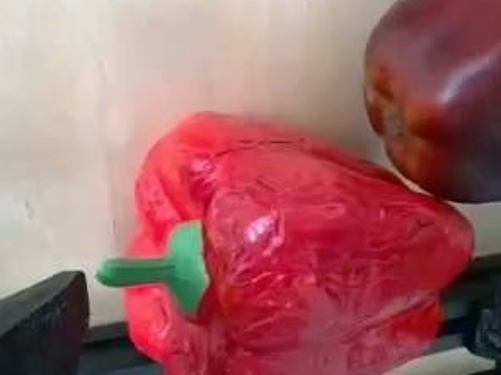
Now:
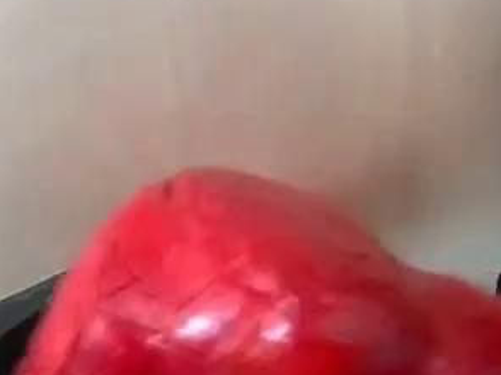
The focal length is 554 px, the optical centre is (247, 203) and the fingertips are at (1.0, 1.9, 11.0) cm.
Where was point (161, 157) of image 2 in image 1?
[86, 122]
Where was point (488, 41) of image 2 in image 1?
[328, 48]
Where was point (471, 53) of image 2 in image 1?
[316, 56]
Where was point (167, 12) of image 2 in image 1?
[91, 16]
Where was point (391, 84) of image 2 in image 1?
[261, 76]
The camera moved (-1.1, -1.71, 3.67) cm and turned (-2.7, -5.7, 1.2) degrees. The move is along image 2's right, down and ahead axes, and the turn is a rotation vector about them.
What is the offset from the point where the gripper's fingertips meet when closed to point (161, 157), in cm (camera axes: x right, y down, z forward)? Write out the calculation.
In image 1: (86, 122)
Lens distortion: small
With the camera's turn undone = (86, 122) rotated by (2.7, 5.7, -1.2) degrees = (141, 100)
Parallax in y = 100 - 157 = -57 px
Pixels from centre = 100 - 203 = -103 px
Depth = (focal length × move down - pixels from centre × move ahead) / parallax = (554 × (-1.71) - (-103) × 3.67) / (-57) = (-947.34 - (-378.01)) / (-57) = -569.33 / (-57) = 10.0 cm
Right of the camera = (x - centre x) × depth / focal length = (161 - 247) × 10.0 / 554 = -1.6 cm
Down from the camera = (y - centre y) × depth / focal length = (157 - 203) × 10.0 / 554 = -0.8 cm
From the fingertips = (right, down, depth) - fingertips = (-1.6, -0.8, 10.0) - (1.0, 1.9, 11.0) = (-2.6, -2.7, -1.0) cm
If I closed now, would that point be between the fingertips? no
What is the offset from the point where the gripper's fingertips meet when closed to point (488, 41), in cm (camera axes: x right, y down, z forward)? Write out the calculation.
In image 1: (328, 48)
Lens distortion: small
With the camera's turn undone = (328, 48) rotated by (2.7, 5.7, -1.2) degrees = (383, 14)
Parallax in x = 383 - 488 = -105 px
Pixels from centre = 383 - 247 = 136 px
Depth = (focal length × move right - pixels from centre × move ahead) / parallax = (554 × (-1.1) - 136 × 3.67) / (-105) = (-609.4 - 499.12) / (-105) = -1108.52 / (-105) = 10.6 cm
Right of the camera = (x - centre x) × depth / focal length = (488 - 247) × 10.6 / 554 = 4.6 cm
Down from the camera = (y - centre y) × depth / focal length = (41 - 203) × 10.6 / 554 = -3.1 cm
From the fingertips = (right, down, depth) - fingertips = (4.6, -3.1, 10.6) - (1.0, 1.9, 11.0) = (3.6, -5.0, -0.4) cm
If I closed now, would that point be between the fingertips? no
